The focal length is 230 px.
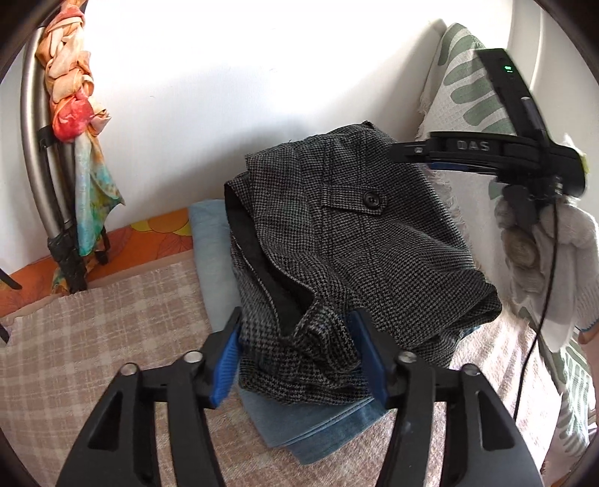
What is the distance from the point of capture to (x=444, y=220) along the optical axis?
16.1cm

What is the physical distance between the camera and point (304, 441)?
105mm

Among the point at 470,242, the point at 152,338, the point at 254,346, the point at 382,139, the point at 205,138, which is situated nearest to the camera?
the point at 254,346

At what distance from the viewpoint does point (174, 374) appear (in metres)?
0.06

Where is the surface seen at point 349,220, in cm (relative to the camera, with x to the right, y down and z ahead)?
(3.8, -2.5, 17.1)

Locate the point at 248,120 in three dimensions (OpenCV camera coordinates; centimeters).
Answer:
(-6.0, -15.8, 23.8)

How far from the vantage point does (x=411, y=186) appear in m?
0.17

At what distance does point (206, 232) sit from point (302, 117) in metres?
0.20

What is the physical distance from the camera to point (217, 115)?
213mm

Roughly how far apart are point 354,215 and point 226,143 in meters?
0.18

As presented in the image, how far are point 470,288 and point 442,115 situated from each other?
1.050 feet

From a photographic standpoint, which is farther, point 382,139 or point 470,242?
point 470,242

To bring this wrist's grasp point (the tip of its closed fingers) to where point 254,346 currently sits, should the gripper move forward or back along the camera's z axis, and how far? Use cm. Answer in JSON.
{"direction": "back", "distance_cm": 2.9}

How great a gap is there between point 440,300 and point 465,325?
5.0 cm

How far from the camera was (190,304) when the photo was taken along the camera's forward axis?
185 millimetres

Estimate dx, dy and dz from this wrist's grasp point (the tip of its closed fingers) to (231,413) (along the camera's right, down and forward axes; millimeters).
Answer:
(-48, 80, 1)

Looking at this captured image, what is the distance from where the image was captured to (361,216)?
0.566ft

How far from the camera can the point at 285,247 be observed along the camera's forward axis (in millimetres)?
158

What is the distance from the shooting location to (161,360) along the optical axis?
0.14m

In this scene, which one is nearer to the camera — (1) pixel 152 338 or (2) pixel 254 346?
(2) pixel 254 346

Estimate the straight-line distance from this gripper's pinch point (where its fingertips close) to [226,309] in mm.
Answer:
65

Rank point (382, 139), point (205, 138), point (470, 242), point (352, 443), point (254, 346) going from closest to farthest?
point (254, 346)
point (352, 443)
point (382, 139)
point (205, 138)
point (470, 242)

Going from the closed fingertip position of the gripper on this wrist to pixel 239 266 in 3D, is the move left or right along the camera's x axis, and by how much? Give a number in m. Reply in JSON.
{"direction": "left", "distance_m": 0.043}

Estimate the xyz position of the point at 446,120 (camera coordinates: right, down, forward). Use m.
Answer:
(0.246, -0.221, 0.277)

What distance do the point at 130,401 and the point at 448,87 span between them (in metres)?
0.49

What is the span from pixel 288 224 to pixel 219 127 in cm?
15.8
